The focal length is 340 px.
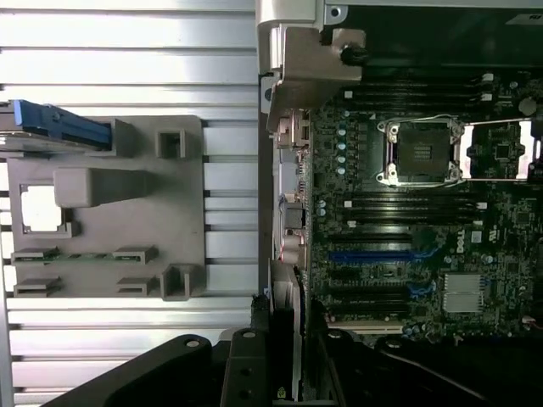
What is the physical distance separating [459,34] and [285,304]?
264 millimetres

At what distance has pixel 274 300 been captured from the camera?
13.7 cm

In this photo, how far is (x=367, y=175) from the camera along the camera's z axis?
36.8cm

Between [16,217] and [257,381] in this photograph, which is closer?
[257,381]

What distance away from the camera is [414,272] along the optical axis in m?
0.380

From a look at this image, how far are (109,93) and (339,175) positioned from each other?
0.274m

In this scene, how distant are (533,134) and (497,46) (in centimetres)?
9.2

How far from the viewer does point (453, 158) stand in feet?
1.195

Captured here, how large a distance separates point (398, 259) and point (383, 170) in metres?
0.101

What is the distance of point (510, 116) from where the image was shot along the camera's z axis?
0.364 m

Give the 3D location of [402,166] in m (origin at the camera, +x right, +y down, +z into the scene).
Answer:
(0.145, -0.045, 0.366)

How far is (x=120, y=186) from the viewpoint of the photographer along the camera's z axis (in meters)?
0.301

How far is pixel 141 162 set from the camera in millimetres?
375

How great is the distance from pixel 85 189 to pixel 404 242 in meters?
0.317

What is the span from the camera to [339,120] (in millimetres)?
362

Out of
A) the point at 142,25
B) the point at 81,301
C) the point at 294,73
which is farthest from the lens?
the point at 81,301

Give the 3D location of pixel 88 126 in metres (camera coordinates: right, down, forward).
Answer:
(-0.164, -0.073, 0.298)

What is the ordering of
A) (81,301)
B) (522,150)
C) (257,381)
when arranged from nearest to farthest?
(257,381) < (522,150) < (81,301)

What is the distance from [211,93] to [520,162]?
327mm

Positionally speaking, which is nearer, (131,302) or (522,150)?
(522,150)

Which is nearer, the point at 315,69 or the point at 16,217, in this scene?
the point at 315,69

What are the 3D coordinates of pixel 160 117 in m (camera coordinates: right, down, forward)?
(-0.123, -0.101, 0.372)

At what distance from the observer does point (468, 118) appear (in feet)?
1.188
